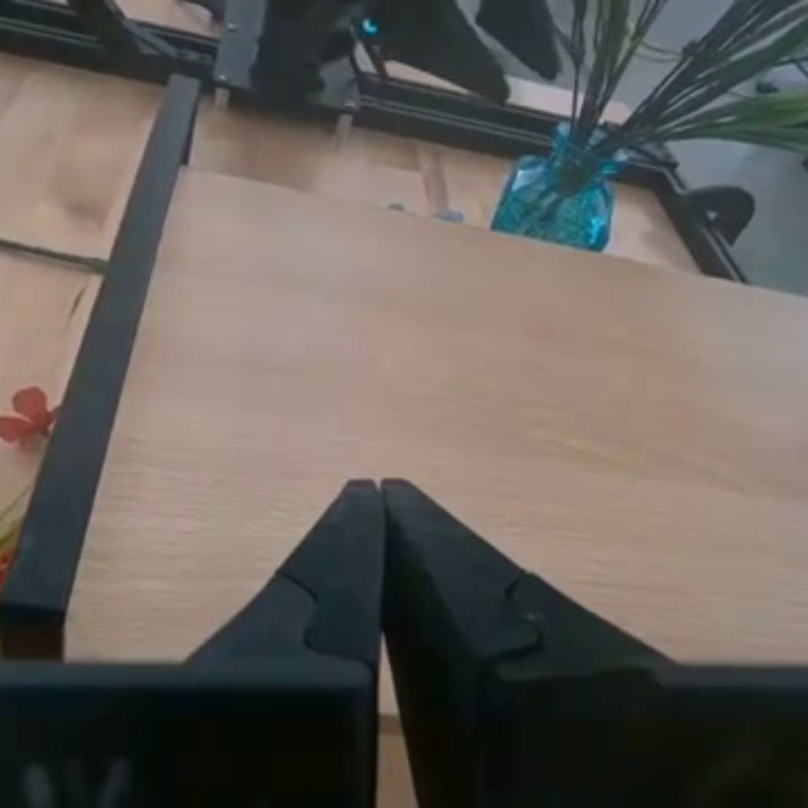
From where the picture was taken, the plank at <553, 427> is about 22 centimetres away.
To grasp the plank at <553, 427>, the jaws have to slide right.
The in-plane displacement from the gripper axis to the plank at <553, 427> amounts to 7 centimetres to the right and 3 centimetres down.
